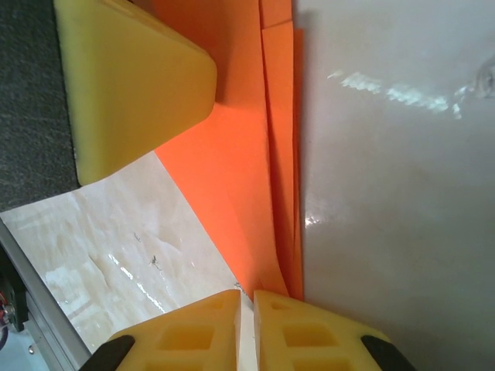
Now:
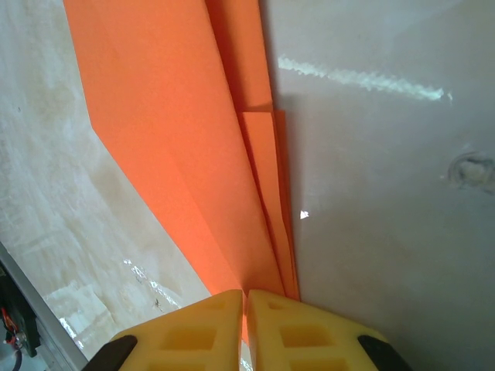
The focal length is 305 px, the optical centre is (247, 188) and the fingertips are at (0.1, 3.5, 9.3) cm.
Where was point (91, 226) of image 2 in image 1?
[93, 186]
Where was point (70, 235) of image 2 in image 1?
[70, 196]
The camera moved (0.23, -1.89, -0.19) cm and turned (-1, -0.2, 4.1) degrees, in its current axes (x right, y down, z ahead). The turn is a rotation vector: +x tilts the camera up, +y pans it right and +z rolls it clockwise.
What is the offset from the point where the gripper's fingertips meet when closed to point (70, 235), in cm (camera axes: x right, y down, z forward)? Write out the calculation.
In image 1: (70, 196)
Lens distortion: small
Corrected for the turn = (70, 196) rotated by (1, 0.2, -4.1) degrees = (72, 203)
Shift in y = 203 - 235 = -32 px
Pixels from centre = 203 - 188 = 15 px
Depth = (focal length * move down - pixels from centre * move ahead) / shift = (305 * (-1.89) - 15 * (-0.19)) / (-32) = (-576.45 - (-2.85)) / (-32) = -573.6 / (-32) = 17.9 cm
Right of the camera = (x - centre x) * depth / focal length = (70 - 247) * 17.9 / 305 = -10.4 cm
Down from the camera = (y - centre y) * depth / focal length = (235 - 188) * 17.9 / 305 = 2.8 cm
Offset = (right, down, depth) - fingertips = (-10.4, 2.8, 17.9) - (0.1, 3.5, 9.3) = (-10.5, -0.7, 8.6) cm
If I closed now, would that point be between the fingertips? no
